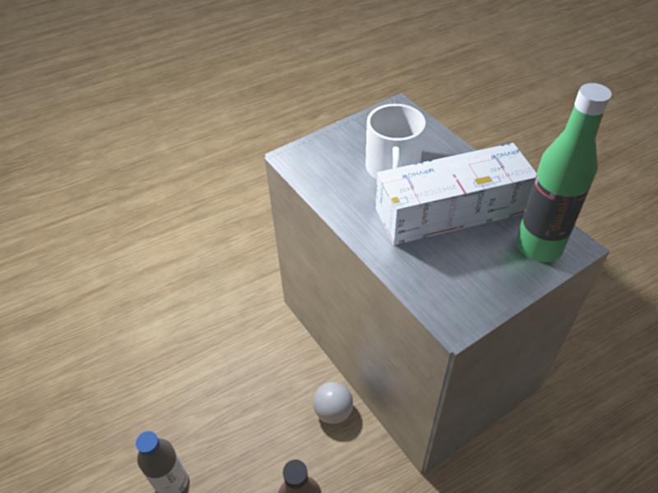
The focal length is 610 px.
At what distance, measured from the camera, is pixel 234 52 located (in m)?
1.764

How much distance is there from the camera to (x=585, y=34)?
178.1 centimetres

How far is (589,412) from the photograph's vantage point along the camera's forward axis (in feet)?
3.334

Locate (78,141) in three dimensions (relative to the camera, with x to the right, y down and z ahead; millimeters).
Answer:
(-625, -262, 1514)

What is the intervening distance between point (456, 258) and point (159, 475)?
514 mm

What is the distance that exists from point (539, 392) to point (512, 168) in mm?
460

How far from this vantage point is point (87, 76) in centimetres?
170.3

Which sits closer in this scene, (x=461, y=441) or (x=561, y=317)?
(x=561, y=317)

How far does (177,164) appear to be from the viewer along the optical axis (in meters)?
1.449

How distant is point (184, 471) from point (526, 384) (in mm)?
551

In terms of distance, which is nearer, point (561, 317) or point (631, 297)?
point (561, 317)

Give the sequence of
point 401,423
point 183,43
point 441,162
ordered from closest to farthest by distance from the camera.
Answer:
1. point 441,162
2. point 401,423
3. point 183,43

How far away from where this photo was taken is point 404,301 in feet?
2.377

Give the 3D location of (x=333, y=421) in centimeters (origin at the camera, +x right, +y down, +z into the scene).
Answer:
(0.7, 28.4, 98.2)

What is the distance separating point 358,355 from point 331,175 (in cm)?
28.7

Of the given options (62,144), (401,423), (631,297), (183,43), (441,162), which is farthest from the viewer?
(183,43)

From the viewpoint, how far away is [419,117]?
834mm

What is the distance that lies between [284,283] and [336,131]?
0.323 m

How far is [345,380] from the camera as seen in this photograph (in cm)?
106.6

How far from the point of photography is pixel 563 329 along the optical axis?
882 mm

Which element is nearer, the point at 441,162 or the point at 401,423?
the point at 441,162

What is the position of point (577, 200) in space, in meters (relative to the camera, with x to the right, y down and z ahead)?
(0.278, -0.051, 0.679)

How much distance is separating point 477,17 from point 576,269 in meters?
1.333
